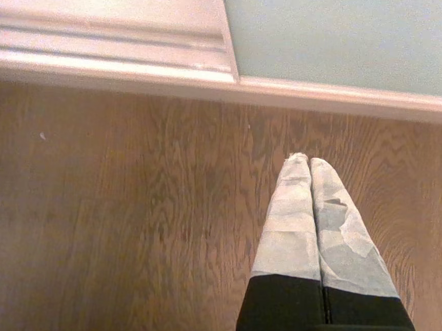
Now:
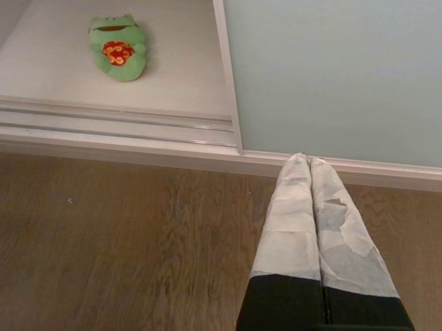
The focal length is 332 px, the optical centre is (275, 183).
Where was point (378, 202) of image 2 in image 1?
[397, 138]
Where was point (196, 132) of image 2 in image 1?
[181, 53]
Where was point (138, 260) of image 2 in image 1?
[127, 204]
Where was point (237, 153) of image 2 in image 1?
[232, 79]
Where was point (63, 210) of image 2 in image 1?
[37, 148]
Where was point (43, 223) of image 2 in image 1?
[17, 163]
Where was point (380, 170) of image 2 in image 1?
[405, 102]
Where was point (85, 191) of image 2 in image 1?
[59, 125]
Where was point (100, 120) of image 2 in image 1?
[63, 36]
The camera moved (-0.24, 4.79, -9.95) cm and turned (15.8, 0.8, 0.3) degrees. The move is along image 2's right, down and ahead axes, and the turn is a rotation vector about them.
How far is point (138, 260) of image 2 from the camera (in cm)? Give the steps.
Same point in image 1: (127, 204)
Lens distortion: small
Without the rotation = (127, 204) rotated by (-15.8, -0.8, -0.3) degrees = (113, 301)
Disparity in y = 301 - 260 = 41 px
Pixels from centre = 301 - 183 = 118 px
Depth = (focal length * move down - pixels from centre * move ahead) / disparity = (332 * 4.79 - 118 * (-9.95)) / 41 = (1590.28 - (-1174.1)) / 41 = 2764.38 / 41 = 67.4 cm
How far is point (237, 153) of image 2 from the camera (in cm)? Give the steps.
Same point in image 1: (232, 79)
Lens distortion: small
Without the rotation = (232, 79) rotated by (-15.8, -0.8, -0.3) degrees = (229, 174)
Disparity in y = 174 - 153 = 21 px
Pixels from centre = 174 - 183 = -9 px
Depth = (focal length * move down - pixels from centre * move ahead) / disparity = (332 * 4.79 - (-9) * (-9.95)) / 21 = (1590.28 - 89.55) / 21 = 1500.73 / 21 = 71.5 cm
